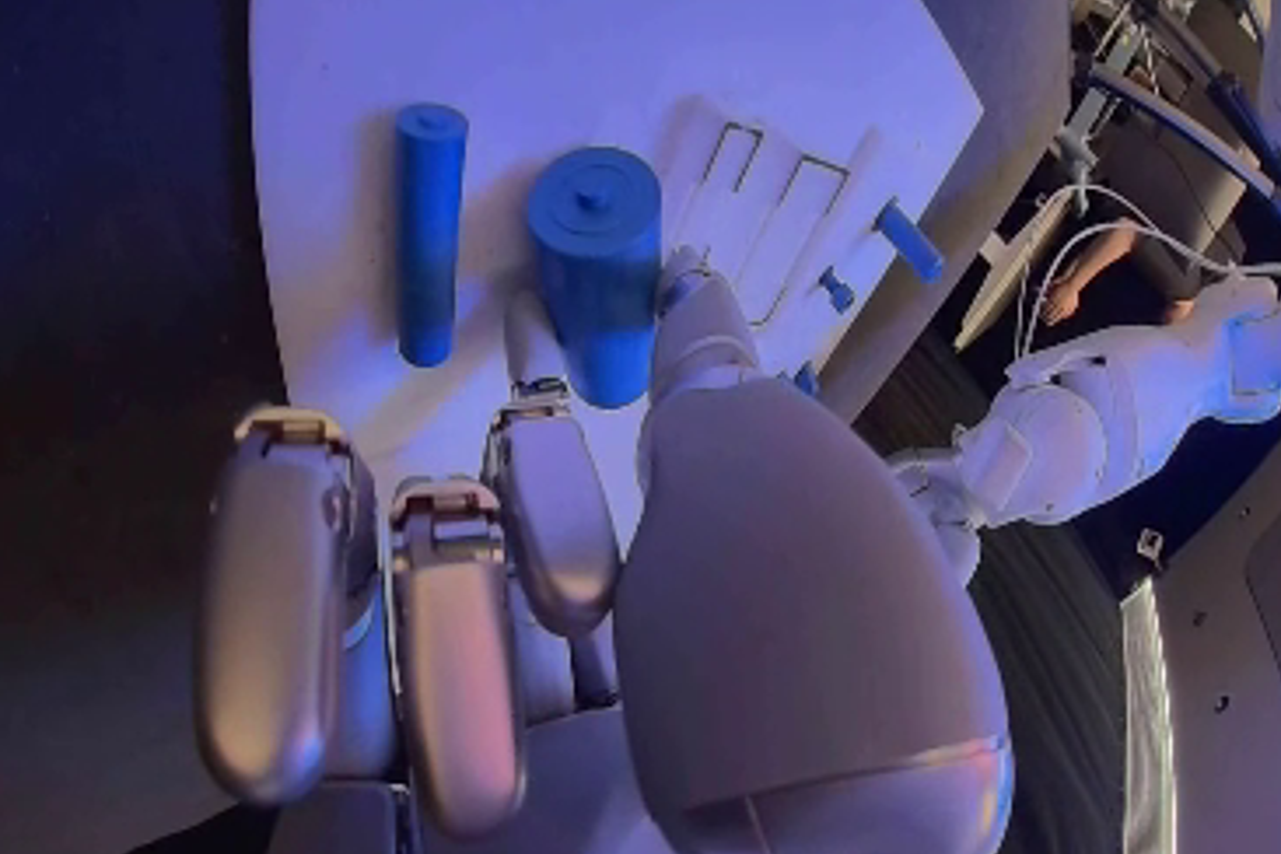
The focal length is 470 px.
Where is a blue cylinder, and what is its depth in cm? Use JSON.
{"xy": [432, 134], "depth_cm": 7.6}
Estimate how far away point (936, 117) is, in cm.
22.2
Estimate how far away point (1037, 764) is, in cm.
111.9
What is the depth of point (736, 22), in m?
0.113
